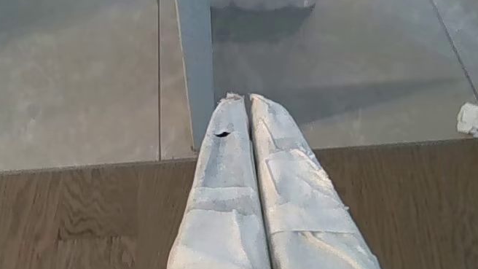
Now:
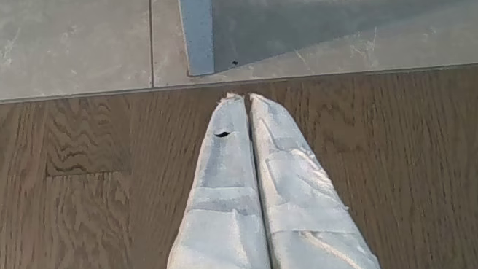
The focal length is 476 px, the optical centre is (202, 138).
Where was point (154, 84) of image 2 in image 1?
[160, 158]
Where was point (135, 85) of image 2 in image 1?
[143, 158]
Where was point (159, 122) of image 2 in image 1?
[164, 190]
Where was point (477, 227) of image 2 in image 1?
out of view
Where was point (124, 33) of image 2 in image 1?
[135, 113]
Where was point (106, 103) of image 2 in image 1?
[117, 174]
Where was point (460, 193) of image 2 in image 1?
[448, 257]
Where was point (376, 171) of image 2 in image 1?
[367, 236]
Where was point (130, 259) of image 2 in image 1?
out of view
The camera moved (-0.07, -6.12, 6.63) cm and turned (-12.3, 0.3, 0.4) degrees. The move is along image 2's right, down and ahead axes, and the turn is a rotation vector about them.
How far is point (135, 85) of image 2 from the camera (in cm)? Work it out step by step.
In image 1: (143, 158)
Lens distortion: small
Without the rotation = (143, 158) rotated by (12.3, -0.3, -0.4) degrees = (139, 55)
Disparity in y = 55 - 85 = -30 px
Pixels from centre = 55 - 138 = -83 px
Depth = (focal length * move down - pixels from centre * move ahead) / disparity = (476 * (-6.12) - (-83) * 6.63) / (-30) = (-2913.12 - (-550.29)) / (-30) = -2362.83 / (-30) = 78.8 cm
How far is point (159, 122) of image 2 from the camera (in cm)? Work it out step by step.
In image 1: (164, 190)
Lens distortion: small
Without the rotation = (164, 190) rotated by (12.3, -0.3, -0.4) degrees = (162, 88)
Disparity in y = 88 - 122 = -34 px
Pixels from centre = 88 - 138 = -50 px
Depth = (focal length * move down - pixels from centre * move ahead) / disparity = (476 * (-6.12) - (-50) * 6.63) / (-34) = (-2913.12 - (-331.5)) / (-34) = -2581.62 / (-34) = 75.9 cm
